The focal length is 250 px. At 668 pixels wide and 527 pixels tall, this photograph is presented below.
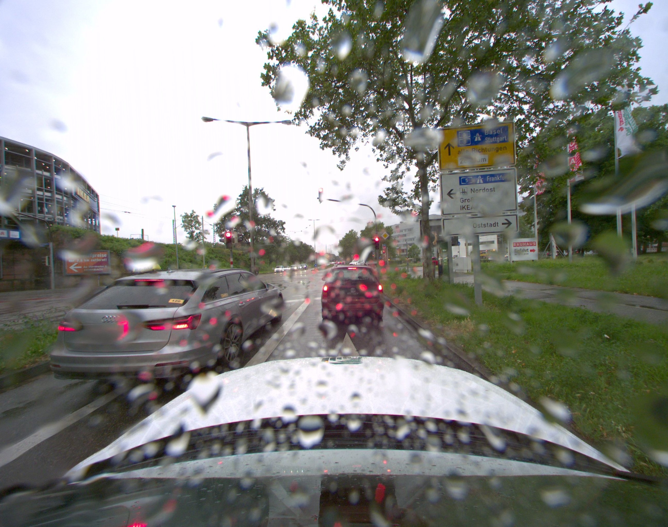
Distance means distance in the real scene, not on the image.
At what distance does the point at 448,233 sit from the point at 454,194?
104cm

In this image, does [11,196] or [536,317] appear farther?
[11,196]

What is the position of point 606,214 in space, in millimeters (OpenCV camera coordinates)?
(36939, -6480, 34482)

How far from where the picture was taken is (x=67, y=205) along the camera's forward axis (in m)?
61.7

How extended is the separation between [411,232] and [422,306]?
2.09 metres

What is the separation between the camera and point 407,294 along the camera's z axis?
9.03m

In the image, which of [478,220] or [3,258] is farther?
[3,258]

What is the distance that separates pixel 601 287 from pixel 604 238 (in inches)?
1389

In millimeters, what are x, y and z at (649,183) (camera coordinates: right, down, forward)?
(36852, -9170, 29593)

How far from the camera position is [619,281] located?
31.6 ft

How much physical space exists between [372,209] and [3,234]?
35984 mm

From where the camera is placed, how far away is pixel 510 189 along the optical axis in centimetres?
659

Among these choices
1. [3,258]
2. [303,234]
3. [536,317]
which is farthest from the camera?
[303,234]

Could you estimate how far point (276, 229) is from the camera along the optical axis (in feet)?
214

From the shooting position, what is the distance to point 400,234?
23.8ft

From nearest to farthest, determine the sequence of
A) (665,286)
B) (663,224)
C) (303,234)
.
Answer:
1. (663,224)
2. (665,286)
3. (303,234)

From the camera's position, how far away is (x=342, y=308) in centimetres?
614

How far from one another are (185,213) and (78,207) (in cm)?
4968

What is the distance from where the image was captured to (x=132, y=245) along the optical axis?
117 ft

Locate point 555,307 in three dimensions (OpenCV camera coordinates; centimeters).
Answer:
(531, 111, 612)

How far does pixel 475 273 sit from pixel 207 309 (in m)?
20.1

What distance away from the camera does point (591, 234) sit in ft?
115

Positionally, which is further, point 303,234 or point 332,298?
point 303,234
